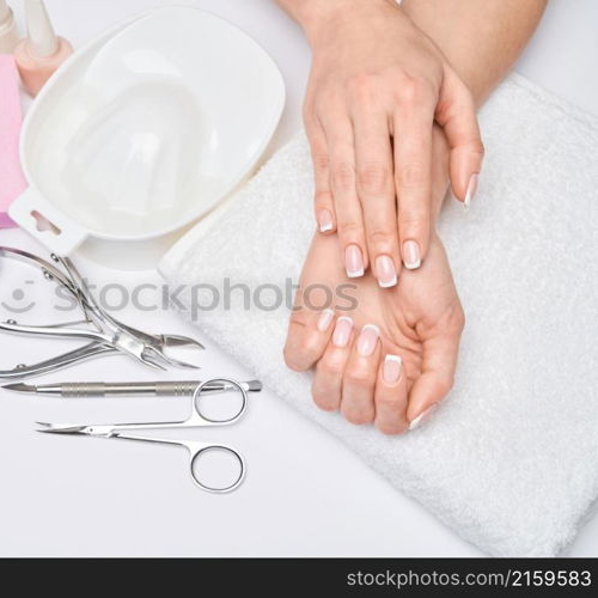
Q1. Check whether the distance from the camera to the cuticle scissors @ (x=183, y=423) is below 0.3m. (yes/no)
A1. No.

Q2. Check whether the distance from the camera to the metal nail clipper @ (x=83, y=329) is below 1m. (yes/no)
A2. Yes.

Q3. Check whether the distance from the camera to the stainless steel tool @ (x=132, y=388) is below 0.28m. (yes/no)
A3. No.

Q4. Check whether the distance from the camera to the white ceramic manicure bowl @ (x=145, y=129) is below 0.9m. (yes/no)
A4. Yes.

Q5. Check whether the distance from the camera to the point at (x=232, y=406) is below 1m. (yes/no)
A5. Yes.

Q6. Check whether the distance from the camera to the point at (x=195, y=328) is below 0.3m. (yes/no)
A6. No.

